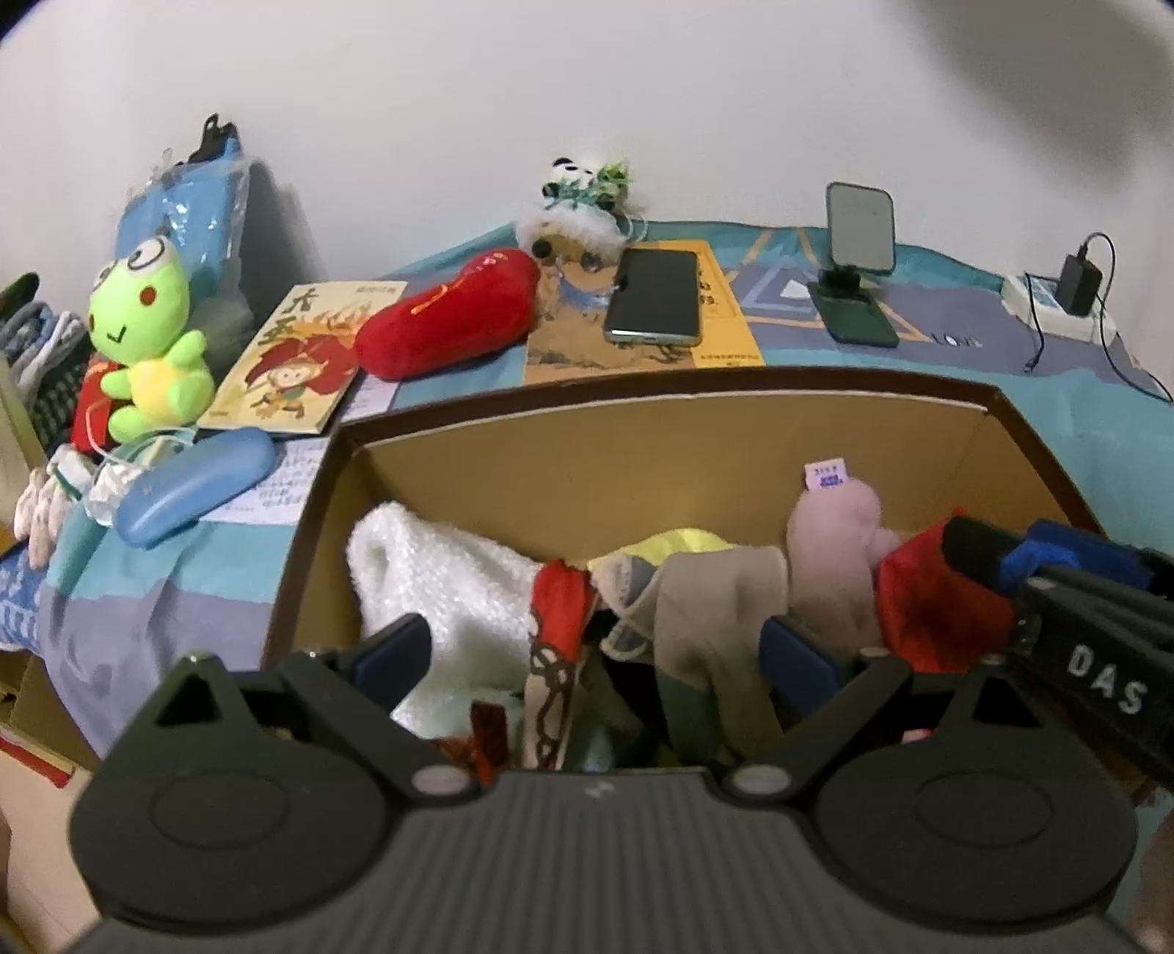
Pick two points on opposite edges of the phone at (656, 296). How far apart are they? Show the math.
True size ≈ 7.4 cm
Endpoints: (610, 295), (698, 298)
Size in the image = √((698 − 610)² + (298 − 295)²) = 88 px
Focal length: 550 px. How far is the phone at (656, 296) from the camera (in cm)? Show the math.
Depth = focal length × true size / size in the image = 550 × 7.4 / 88 = 46.2 cm
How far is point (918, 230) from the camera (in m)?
0.482
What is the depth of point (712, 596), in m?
0.149
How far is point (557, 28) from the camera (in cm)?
36.3
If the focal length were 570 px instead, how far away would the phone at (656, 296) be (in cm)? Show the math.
Depth = focal length × true size / size in the image = 570 × 7.4 / 88 = 47.9 cm
